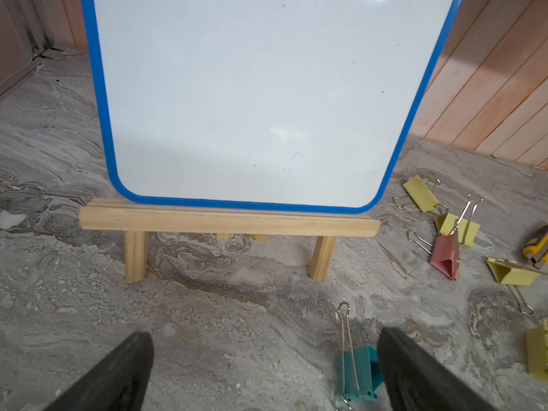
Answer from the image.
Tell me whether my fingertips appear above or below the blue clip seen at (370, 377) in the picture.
above
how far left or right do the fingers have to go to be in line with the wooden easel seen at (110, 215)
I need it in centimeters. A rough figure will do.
left: 10 centimeters
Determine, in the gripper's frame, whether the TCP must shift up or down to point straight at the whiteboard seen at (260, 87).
up
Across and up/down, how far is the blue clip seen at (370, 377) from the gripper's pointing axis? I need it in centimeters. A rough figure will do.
right: 7 centimeters / down: 9 centimeters
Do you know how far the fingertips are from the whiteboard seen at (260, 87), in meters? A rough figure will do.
roughly 0.13 meters
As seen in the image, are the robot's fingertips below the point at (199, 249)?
yes
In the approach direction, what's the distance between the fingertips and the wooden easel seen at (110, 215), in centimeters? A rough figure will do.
roughly 7 centimeters
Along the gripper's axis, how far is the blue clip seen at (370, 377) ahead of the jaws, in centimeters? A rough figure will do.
roughly 4 centimeters
